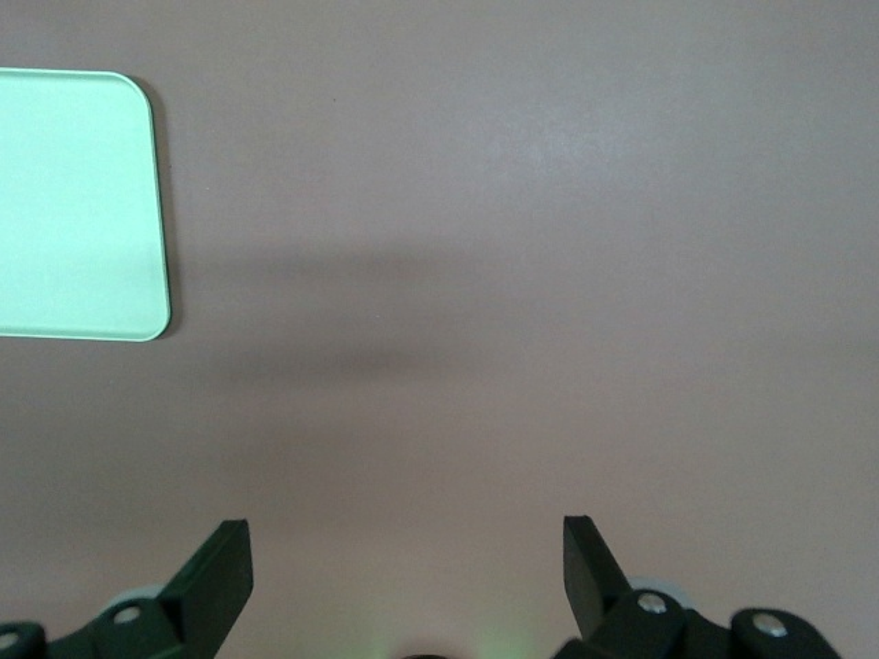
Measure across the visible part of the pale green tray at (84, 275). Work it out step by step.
True size ≈ 27.3 cm
Opposite edges: (85, 72), (85, 338)
Size in the image = 338 - 72 = 266 px
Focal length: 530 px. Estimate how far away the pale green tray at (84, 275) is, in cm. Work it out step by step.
Distance from the camera = focal length · true size / size in the image = 530 · 27.3 / 266 = 54.4 cm
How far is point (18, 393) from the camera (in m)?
0.606
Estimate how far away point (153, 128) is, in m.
0.521
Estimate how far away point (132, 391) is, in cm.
59.9
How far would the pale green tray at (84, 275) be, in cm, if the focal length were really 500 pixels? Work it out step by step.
Distance from the camera = focal length · true size / size in the image = 500 · 27.3 / 266 = 51.3 cm
